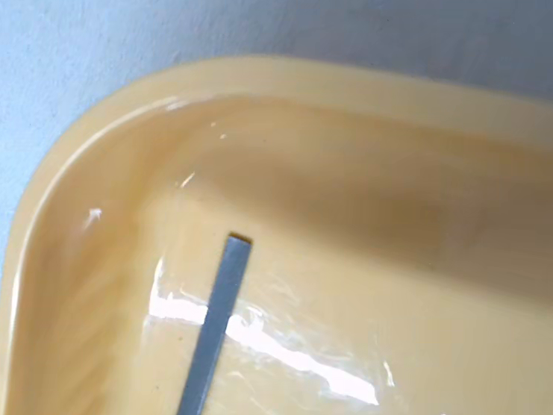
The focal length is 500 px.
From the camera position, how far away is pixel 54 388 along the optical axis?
0.126 m

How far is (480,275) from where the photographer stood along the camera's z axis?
15.3 centimetres

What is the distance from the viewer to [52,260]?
0.341 feet

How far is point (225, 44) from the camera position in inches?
5.85

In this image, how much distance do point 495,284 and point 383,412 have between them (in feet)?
0.145

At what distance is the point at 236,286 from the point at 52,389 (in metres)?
0.062

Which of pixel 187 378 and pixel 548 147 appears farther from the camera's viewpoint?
pixel 187 378

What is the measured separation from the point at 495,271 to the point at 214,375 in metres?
0.080

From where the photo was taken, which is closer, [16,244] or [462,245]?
[16,244]

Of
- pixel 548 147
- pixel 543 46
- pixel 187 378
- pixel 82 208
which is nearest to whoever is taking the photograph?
pixel 548 147

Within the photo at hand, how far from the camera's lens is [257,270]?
15.7 cm

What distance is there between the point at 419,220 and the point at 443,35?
0.042 m

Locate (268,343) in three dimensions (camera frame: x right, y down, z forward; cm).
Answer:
(-0.4, 3.9, 16.1)

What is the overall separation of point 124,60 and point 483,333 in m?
0.121

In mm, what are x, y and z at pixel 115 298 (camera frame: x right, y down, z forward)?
(-49, 27, 151)

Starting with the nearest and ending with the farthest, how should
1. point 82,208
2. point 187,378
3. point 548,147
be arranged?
point 548,147 → point 82,208 → point 187,378

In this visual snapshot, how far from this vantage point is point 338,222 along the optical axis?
15.3 cm

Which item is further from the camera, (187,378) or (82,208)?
(187,378)

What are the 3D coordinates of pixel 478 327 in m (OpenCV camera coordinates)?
(0.048, 0.030, 0.156)

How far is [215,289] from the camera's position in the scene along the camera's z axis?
158mm

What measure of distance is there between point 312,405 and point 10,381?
9.4 centimetres

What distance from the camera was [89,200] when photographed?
105 millimetres

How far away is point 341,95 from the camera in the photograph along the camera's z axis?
8.4 cm
